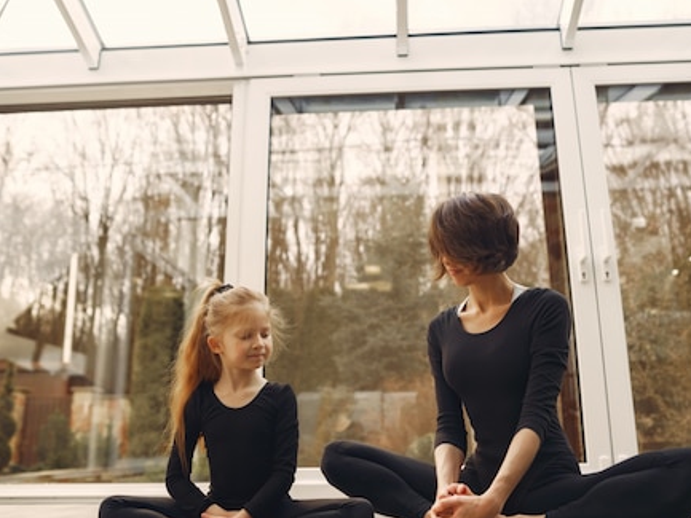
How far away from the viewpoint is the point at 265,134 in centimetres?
334

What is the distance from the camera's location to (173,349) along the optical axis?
3308 mm

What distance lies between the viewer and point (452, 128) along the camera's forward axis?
3318mm

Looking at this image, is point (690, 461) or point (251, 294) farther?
point (251, 294)

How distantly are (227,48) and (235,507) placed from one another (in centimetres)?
243

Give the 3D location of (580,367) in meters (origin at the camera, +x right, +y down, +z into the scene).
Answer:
(0.99, 0.46, 2.90)

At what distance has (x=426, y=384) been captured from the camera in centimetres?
302

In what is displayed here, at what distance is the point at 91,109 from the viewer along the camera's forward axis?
3633mm

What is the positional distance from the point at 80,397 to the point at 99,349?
0.77 ft

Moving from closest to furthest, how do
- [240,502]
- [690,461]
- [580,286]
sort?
[690,461], [240,502], [580,286]

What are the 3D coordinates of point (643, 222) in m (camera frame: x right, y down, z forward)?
(1.35, -0.17, 3.09)

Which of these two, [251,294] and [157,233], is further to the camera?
[157,233]

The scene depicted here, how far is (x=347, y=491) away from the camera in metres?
1.84

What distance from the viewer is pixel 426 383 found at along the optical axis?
303cm

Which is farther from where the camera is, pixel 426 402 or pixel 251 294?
pixel 426 402

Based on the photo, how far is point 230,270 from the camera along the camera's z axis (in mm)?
3154

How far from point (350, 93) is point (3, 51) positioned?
177 centimetres

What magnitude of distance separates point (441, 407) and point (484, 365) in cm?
23

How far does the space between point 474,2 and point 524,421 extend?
2375 mm

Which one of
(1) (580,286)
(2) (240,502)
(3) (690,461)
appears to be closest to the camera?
(3) (690,461)

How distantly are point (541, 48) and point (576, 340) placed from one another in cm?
141

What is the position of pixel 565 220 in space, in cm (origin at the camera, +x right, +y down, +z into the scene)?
(98, -17, 307)

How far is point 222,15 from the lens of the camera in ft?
10.4
